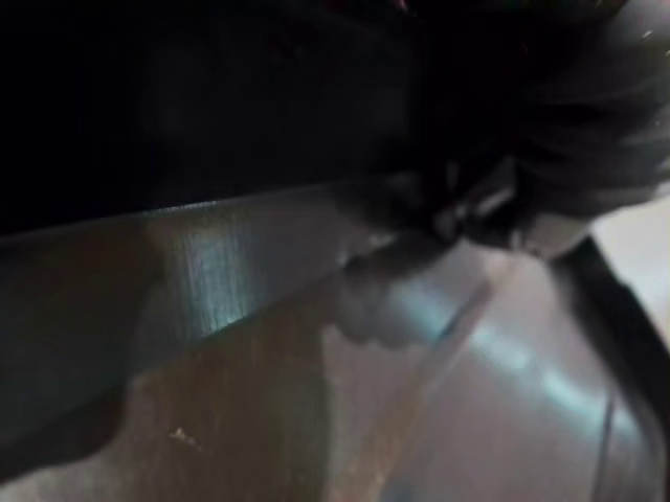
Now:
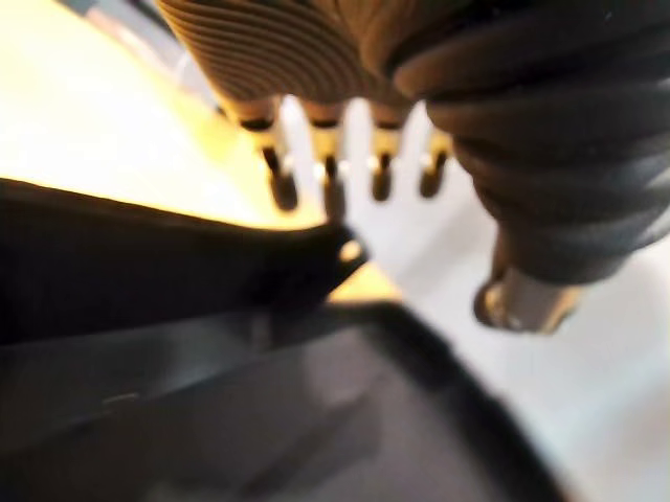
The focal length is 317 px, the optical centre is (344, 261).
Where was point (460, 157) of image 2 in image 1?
moved
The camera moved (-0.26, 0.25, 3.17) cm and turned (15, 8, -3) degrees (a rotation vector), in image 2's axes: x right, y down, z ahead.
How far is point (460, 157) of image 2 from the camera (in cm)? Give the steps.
Match in image 1: it moved, so can't triangulate
Depth ~ 8.1 cm
